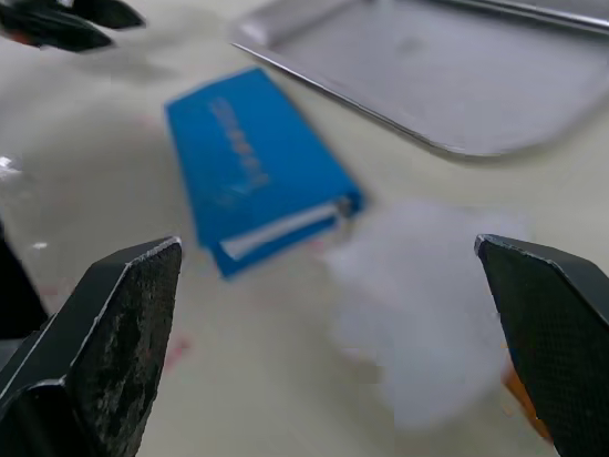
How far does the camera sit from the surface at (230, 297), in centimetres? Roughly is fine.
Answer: 21 centimetres
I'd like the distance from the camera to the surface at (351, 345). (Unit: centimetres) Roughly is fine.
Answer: 18 centimetres
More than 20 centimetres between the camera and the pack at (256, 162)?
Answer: yes
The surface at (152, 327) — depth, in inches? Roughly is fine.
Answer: 3 inches
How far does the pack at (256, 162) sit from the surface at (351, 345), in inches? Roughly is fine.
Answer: 5 inches
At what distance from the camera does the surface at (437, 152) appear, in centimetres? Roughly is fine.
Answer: 24 centimetres
